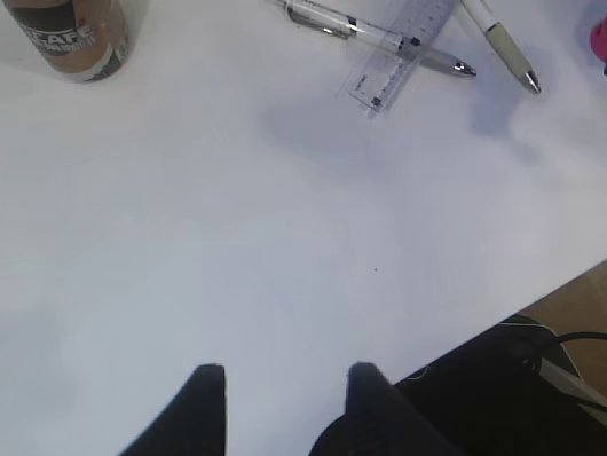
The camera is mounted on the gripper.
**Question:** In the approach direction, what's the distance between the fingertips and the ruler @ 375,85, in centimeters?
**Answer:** I'd say 30.1 centimeters.

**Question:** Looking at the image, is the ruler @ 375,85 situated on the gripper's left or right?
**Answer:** Right for the ruler @ 375,85.

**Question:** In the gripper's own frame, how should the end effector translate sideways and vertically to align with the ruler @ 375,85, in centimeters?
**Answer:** Move the gripper 6.4 centimeters right and 4.3 centimeters up.

